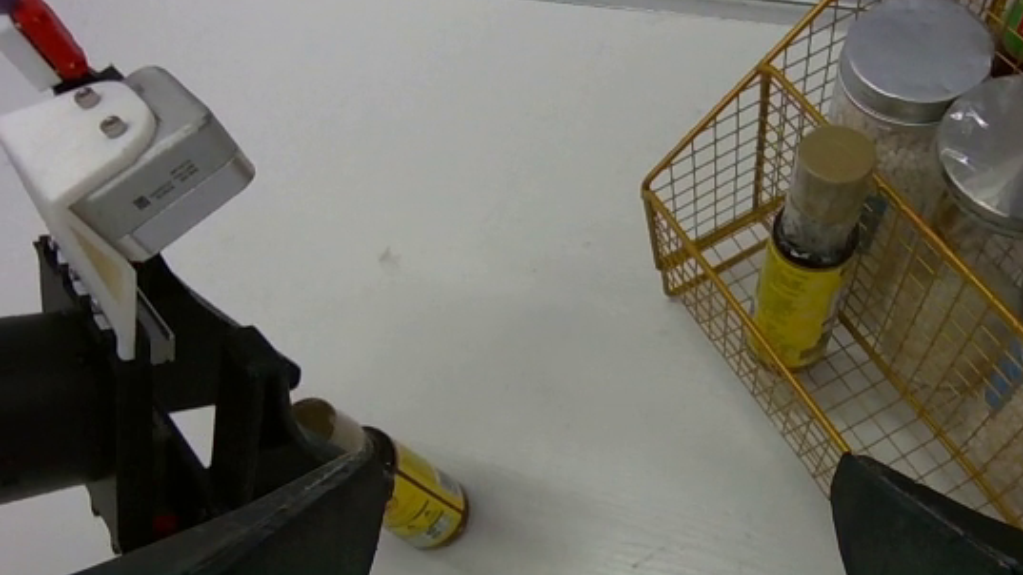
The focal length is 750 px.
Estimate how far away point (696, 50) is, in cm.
55.5
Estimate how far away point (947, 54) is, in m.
0.289
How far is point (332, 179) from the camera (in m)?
0.558
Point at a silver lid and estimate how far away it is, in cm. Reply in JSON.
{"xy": [917, 50], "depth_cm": 29.1}
